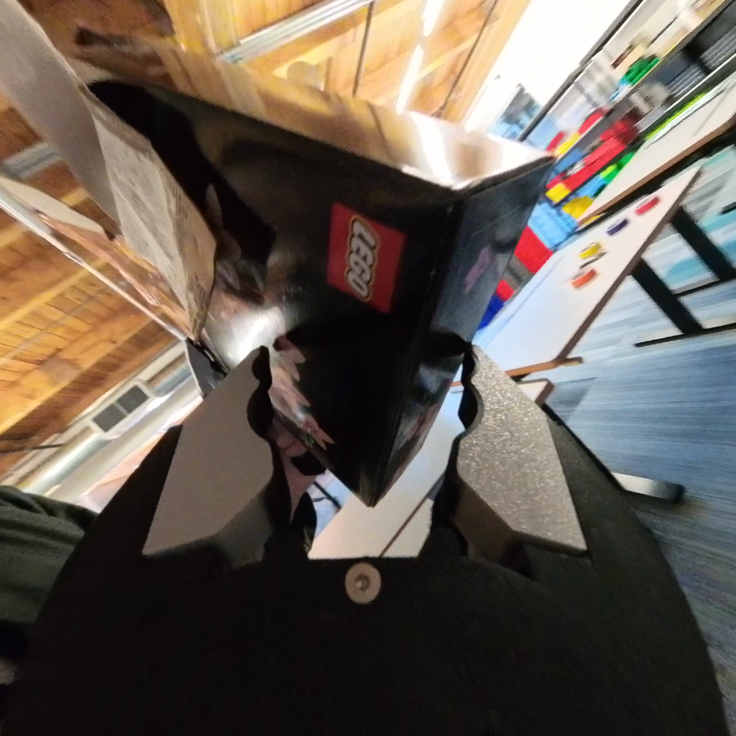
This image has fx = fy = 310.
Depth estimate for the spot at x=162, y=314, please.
About 10.9 ft.
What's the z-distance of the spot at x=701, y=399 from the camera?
4.4 ft.
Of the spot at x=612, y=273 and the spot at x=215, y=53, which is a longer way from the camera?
The spot at x=215, y=53 is the farther one.
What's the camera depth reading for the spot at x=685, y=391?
Somewhere near 4.7 ft.
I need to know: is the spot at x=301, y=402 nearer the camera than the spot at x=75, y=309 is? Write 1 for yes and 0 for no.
1
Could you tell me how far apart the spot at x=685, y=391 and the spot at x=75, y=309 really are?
About 15.6 ft.
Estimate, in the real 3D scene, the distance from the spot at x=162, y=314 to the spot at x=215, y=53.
Approximately 8.0 ft.
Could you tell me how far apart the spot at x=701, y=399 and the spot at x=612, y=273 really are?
~2.5 ft
